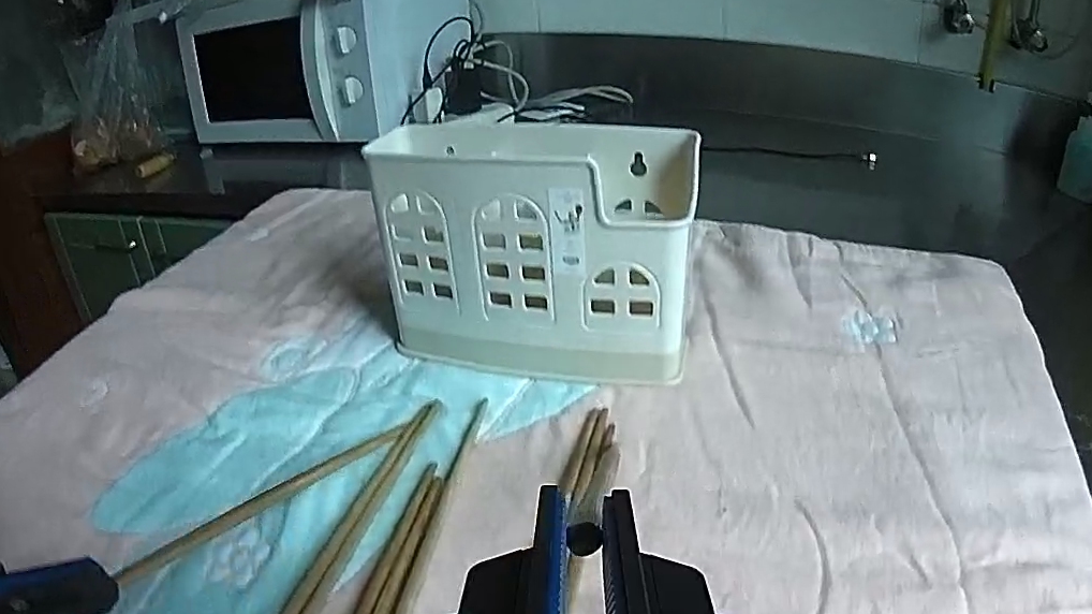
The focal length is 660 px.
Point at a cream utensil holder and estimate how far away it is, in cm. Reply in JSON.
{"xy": [539, 256], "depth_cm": 37.2}
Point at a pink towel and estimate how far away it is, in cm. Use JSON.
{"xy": [879, 471], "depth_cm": 33.0}
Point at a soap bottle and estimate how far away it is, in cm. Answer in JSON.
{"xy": [1088, 148], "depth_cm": 70.9}
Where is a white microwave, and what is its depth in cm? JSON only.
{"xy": [321, 64], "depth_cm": 83.5}
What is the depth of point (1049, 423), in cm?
35.2
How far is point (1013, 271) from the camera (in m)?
0.560
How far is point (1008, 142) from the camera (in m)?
0.897
